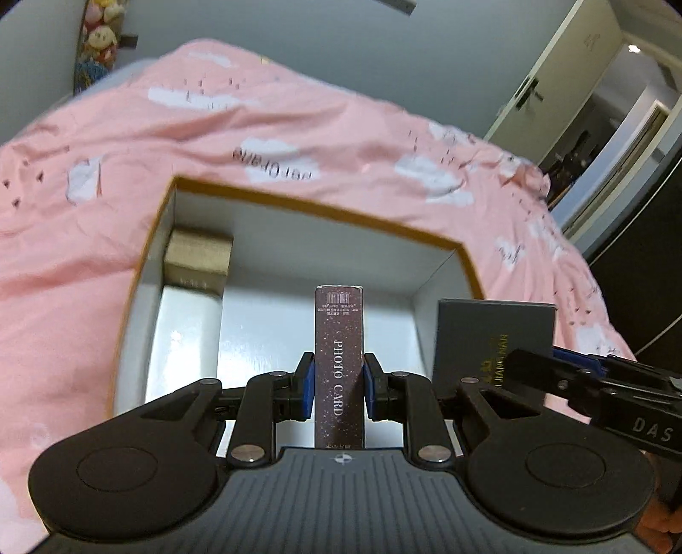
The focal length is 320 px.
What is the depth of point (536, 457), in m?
0.048
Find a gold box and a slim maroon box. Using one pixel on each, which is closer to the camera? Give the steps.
Gold box: at (198, 258), depth ≈ 25.1 cm
Slim maroon box: at (339, 354), depth ≈ 13.4 cm
Comparison: 13.4 < 25.1
Closer to the camera: slim maroon box
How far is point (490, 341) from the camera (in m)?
0.160
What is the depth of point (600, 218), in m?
1.546
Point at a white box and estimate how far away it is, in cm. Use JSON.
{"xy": [186, 337], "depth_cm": 23.9}
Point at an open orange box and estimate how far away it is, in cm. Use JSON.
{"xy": [141, 272], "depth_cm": 17.2}
